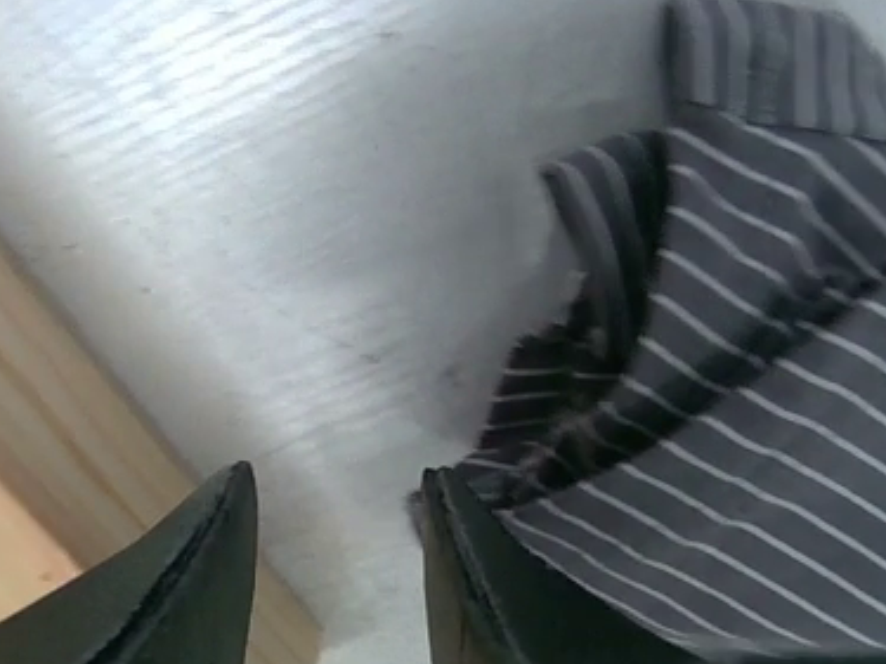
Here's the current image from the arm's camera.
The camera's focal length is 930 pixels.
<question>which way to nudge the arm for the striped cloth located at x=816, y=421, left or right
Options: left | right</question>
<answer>right</answer>
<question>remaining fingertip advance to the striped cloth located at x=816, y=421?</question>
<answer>1.6 cm</answer>
